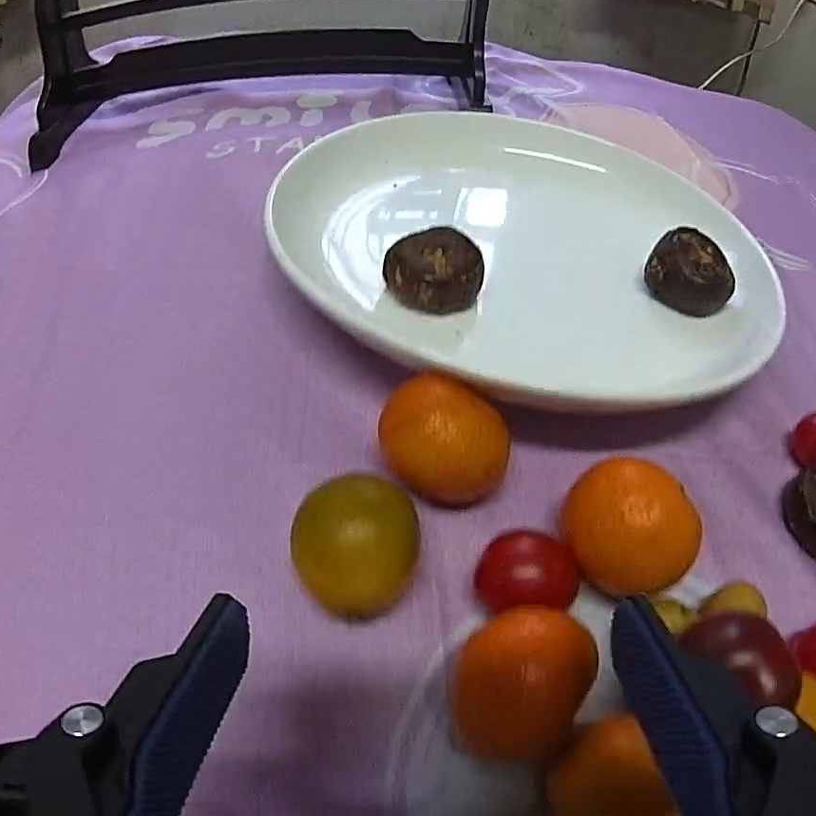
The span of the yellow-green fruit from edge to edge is 3.6cm.
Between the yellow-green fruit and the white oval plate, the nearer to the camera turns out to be the yellow-green fruit.
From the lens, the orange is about 12.8cm away.
